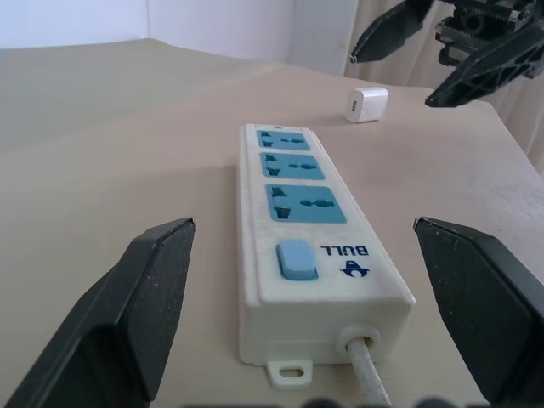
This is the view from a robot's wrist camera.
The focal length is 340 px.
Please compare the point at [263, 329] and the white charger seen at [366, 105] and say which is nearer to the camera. The point at [263, 329]
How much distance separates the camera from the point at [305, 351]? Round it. ~12 centimetres
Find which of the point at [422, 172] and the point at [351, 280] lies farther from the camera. The point at [422, 172]
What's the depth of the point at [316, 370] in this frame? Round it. ~13 centimetres
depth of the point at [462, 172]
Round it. ~31 centimetres
